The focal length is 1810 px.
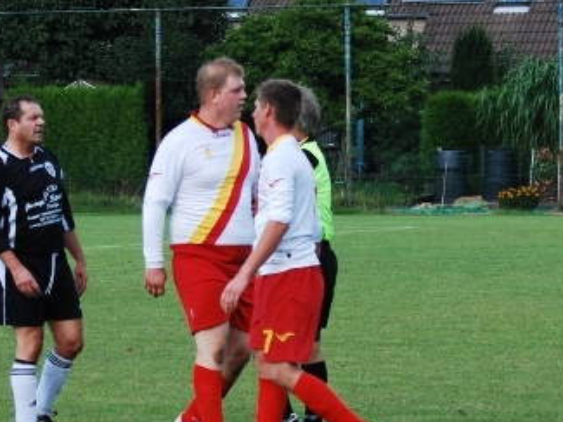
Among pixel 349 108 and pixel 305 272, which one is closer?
pixel 305 272

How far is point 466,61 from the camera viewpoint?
41.0 m

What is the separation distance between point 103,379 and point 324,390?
4085 millimetres

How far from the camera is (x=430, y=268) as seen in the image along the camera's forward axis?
69.7 feet

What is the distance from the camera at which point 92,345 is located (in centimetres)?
1414

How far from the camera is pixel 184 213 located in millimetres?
8884

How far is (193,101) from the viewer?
37788 mm

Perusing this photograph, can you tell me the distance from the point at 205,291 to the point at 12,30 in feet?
117

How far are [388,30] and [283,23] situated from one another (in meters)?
2.39

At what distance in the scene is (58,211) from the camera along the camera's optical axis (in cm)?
956

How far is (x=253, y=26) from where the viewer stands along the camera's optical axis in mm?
40701

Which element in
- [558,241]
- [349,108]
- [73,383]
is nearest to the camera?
[73,383]

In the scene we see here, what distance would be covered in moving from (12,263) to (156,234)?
0.83m

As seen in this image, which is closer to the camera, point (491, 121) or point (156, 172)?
point (156, 172)

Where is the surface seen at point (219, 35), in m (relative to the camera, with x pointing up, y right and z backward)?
(4.16, -1.47, -43.06)

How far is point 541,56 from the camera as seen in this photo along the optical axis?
1876 inches

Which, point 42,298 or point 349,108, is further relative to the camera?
point 349,108

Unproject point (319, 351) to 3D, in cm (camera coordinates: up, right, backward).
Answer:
(-75, 20, -968)

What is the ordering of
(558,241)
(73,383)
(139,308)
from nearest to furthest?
(73,383) < (139,308) < (558,241)

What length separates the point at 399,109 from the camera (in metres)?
39.6

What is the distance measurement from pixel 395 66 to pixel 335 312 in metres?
23.7

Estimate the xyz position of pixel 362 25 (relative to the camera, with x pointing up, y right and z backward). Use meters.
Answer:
(4.07, 1.78, -39.80)

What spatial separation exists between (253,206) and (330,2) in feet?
106
